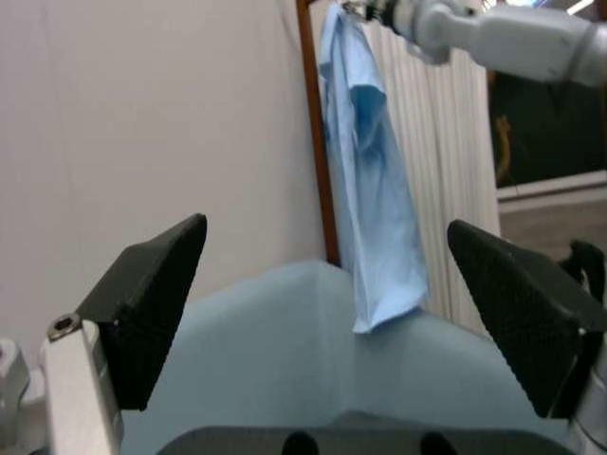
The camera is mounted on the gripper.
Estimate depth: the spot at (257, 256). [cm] Approx. 98.9 cm.
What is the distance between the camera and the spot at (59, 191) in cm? Approx. 63.2 cm.
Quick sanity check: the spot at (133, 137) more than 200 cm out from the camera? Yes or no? No.
